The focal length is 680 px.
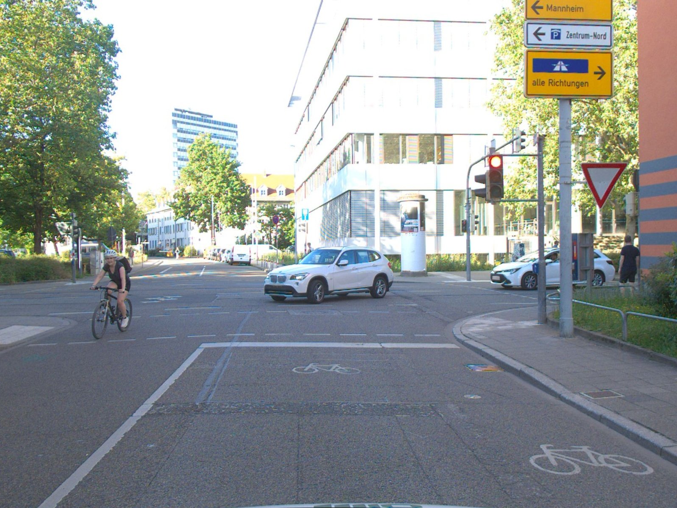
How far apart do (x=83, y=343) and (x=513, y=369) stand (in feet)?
24.5

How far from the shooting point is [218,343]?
37.1 ft

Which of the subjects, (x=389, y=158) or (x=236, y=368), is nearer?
(x=236, y=368)

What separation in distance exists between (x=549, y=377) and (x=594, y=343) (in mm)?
2520

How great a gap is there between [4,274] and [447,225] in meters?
28.3

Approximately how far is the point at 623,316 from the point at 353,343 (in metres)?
4.62

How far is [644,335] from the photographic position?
984 centimetres

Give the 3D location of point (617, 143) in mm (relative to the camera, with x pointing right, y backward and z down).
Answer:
(14561, -35692, -5479)

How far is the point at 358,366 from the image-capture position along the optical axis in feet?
30.7

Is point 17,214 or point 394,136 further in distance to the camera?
point 394,136

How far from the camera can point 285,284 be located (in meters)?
19.2

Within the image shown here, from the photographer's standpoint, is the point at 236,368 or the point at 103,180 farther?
the point at 103,180

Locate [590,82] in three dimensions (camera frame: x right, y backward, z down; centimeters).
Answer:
(412, -1121, -267)

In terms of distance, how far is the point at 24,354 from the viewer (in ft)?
36.9

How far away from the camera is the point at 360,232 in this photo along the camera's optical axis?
47225 mm

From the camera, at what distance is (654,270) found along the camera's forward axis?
11.5 meters

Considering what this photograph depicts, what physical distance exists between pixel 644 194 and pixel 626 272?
2.51m

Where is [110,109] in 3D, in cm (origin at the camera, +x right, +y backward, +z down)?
(-1186, -3536, -719)

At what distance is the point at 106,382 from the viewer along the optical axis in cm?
828

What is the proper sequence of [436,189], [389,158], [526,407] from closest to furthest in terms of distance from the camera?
1. [526,407]
2. [436,189]
3. [389,158]

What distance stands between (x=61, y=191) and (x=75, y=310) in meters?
20.9

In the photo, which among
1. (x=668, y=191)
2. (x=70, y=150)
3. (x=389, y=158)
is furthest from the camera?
(x=389, y=158)

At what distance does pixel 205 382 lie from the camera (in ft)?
26.4
